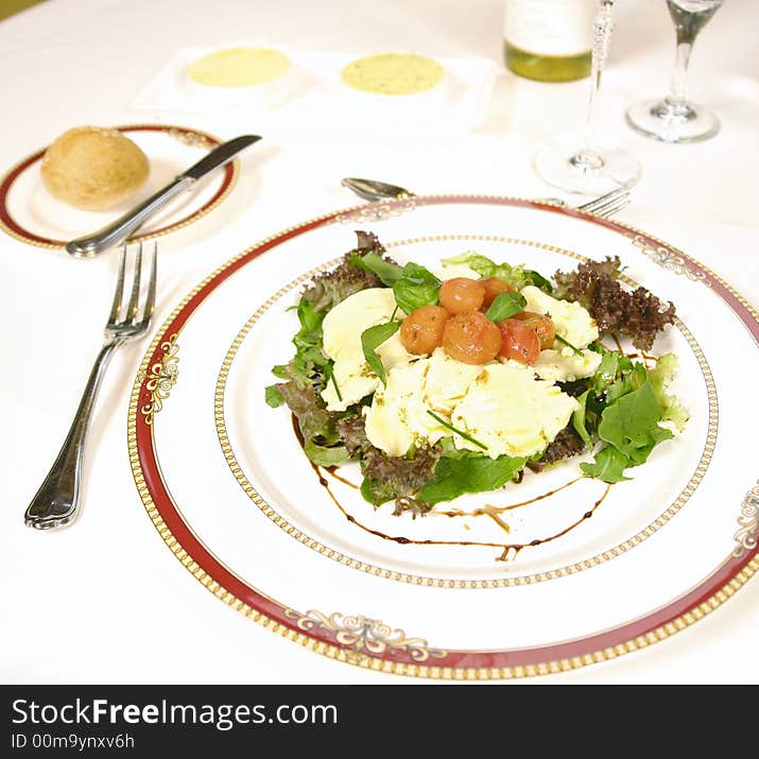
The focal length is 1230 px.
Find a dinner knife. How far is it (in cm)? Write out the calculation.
Position in the image: (158, 201)
Edge pixels: (75, 256), (256, 135)
Size in the image = √((256 - 75)² + (256 - 135)²) = 218 px
Physical size ≈ 13.6 cm
Depth = focal length · physical size / size in the image = 1230 · 13.6 / 218 = 76.7 cm
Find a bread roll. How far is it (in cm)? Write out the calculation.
Position in the image: (93, 168)
Edge pixels: (39, 170), (149, 167)
Size in the image = √((149 - 39)² + (170 - 167)²) = 110 px
Physical size ≈ 6.9 cm
Depth = focal length · physical size / size in the image = 1230 · 6.9 / 110 = 77.2 cm
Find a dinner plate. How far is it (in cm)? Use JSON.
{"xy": [468, 547], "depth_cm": 59.7}
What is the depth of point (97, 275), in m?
0.736
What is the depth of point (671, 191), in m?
0.820
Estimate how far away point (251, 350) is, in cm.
67.7
